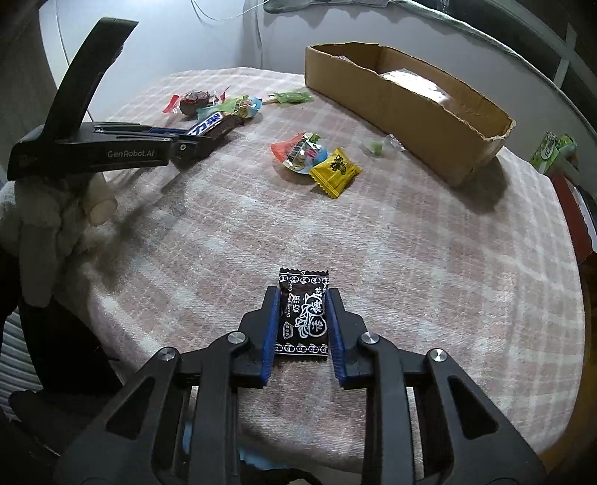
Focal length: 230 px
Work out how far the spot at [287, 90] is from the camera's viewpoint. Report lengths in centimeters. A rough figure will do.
about 27 cm
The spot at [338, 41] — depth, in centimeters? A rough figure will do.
about 52 cm
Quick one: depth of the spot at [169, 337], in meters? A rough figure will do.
about 0.11 m
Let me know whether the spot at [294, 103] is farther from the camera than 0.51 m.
no
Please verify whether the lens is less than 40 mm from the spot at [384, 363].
no
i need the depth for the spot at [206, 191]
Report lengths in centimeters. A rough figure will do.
about 17 cm
